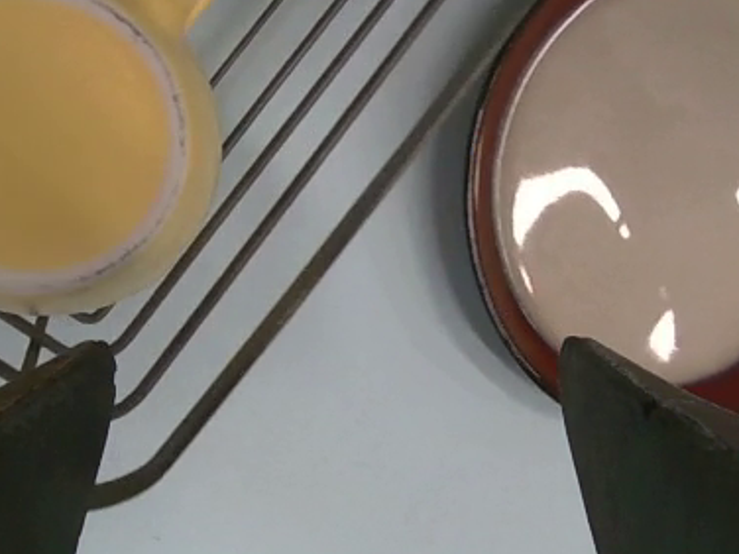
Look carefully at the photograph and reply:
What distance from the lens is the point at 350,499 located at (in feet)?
0.981

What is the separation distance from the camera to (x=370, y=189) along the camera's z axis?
0.282 metres

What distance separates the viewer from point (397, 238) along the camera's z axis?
11.37 inches

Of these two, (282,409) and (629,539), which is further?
(282,409)

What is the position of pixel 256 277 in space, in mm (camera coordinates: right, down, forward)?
(-41, 0, 275)

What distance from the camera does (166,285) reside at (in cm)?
26.6

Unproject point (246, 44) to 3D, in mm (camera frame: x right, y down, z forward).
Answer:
(-42, -80, 258)

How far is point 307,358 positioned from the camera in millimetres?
286

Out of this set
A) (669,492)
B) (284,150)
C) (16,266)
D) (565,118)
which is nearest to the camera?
(669,492)

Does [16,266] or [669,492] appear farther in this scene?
[16,266]

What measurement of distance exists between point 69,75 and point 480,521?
25.1 cm

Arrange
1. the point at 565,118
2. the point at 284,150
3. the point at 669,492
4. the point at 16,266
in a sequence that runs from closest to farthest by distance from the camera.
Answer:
the point at 669,492 → the point at 16,266 → the point at 284,150 → the point at 565,118

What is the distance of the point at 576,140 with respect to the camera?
301mm

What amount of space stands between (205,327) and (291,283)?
0.115ft

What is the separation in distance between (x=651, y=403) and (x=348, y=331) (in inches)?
7.37

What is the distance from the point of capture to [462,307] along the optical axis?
0.302 meters

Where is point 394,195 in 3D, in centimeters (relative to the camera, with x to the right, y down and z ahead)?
(0.9, -3.1, 28.6)

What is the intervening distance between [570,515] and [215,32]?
0.245 metres

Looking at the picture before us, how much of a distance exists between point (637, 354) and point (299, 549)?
0.525 feet

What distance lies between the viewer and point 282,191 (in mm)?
273

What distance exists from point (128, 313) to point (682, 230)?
8.88 inches

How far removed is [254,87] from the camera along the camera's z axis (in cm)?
26.3

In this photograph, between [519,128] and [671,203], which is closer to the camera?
[519,128]
